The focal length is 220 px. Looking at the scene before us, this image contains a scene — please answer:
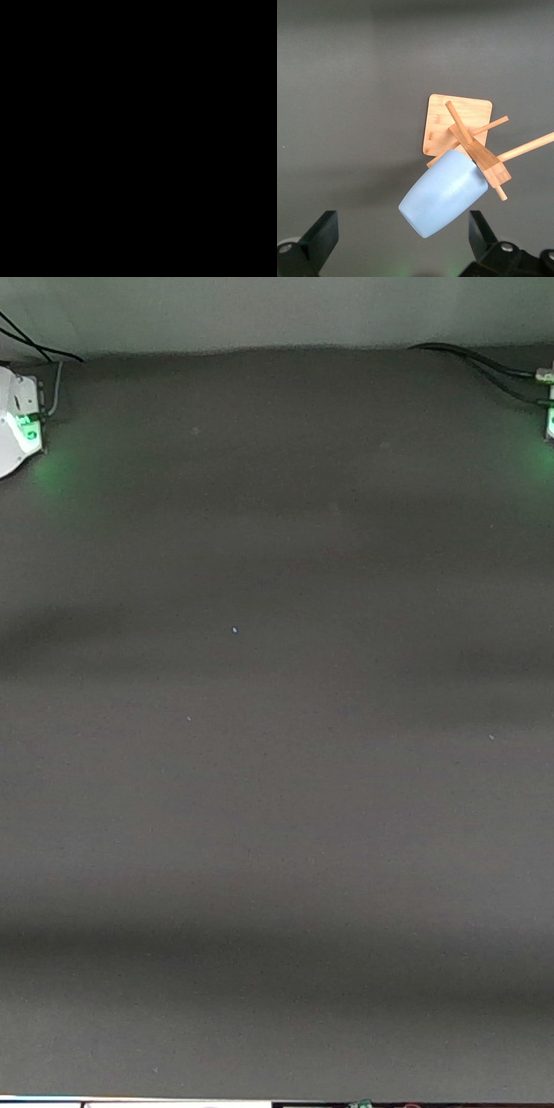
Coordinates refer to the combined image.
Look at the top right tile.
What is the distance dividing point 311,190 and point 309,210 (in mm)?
63

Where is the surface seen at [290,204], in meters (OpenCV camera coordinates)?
(-0.367, 0.193, 0.644)

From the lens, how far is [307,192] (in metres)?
0.64

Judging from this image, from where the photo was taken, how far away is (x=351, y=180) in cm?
62.6

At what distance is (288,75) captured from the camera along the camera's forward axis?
22.56 inches

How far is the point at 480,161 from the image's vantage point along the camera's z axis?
285 mm

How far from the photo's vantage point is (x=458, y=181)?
27.6 centimetres

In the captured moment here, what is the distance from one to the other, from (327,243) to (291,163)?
567 millimetres

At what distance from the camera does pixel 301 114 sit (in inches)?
23.32

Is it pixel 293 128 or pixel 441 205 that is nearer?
pixel 441 205

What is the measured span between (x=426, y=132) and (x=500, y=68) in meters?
0.24

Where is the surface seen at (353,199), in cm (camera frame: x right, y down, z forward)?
(-17.8, 17.6, 63.7)

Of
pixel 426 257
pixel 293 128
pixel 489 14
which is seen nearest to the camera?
pixel 489 14

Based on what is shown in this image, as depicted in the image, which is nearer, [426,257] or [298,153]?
[298,153]

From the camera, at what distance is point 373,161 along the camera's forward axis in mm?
614

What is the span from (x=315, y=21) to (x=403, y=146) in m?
0.38

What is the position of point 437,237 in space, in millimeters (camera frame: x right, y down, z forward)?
(64, 292, 656)

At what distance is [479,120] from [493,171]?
34.4cm

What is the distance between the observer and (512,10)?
0.53 meters

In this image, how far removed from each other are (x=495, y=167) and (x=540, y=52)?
0.44 meters

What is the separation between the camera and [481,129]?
0.45 meters

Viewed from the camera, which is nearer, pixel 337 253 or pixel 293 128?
pixel 293 128

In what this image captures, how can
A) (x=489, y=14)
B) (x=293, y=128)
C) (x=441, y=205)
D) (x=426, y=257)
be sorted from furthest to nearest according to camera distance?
(x=426, y=257) > (x=293, y=128) > (x=489, y=14) > (x=441, y=205)
